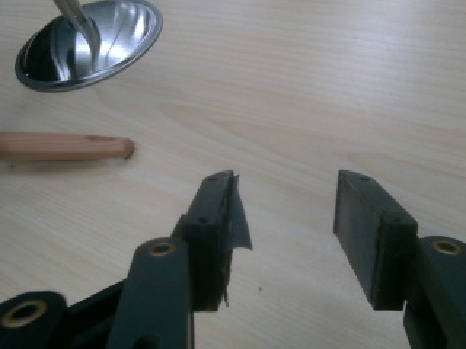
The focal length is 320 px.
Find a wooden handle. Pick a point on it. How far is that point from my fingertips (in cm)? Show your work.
Where the fingertips would meet: at (282, 192), depth ≈ 11.2 cm
Wooden handle: at (35, 147), depth ≈ 21.4 cm
Forward = object depth - fingertip depth = 21.4 - 11.2 = 10.2 cm
Right of the fingertips ≈ -16.0 cm
Down from the fingertips ≈ -2.5 cm
Total distance = sqrt(forward^2 + right^2 + down^2) = sqrt(10.2^2 + (-16.0)^2 + (-2.5)^2) = 19.1 cm
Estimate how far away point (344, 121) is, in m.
0.211
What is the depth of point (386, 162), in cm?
18.9
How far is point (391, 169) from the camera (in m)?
0.186
